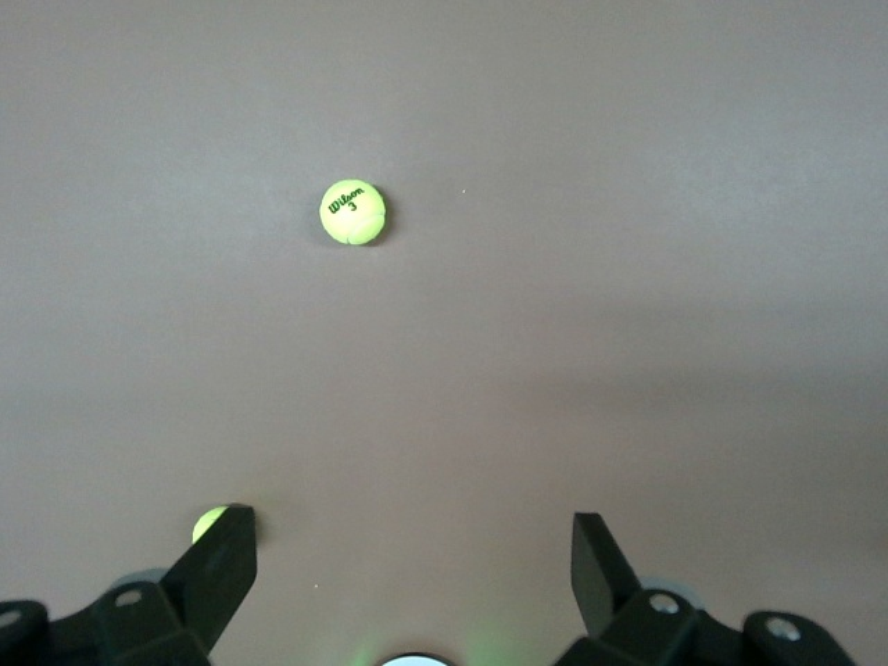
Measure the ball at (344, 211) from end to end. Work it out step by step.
Real size ≈ 6.7 cm
Edge pixels: (319, 211), (385, 211)
Apparent size = 385 - 319 = 66 px
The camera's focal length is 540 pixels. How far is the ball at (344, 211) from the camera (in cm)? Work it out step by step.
Distance = focal length * real size / apparent size = 540 * 6.7 / 66 = 54.8 cm
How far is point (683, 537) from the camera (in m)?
0.666
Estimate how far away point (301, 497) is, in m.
0.668
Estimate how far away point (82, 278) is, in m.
0.626
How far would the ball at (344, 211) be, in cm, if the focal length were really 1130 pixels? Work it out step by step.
Distance = focal length * real size / apparent size = 1130 * 6.7 / 66 = 114.7 cm
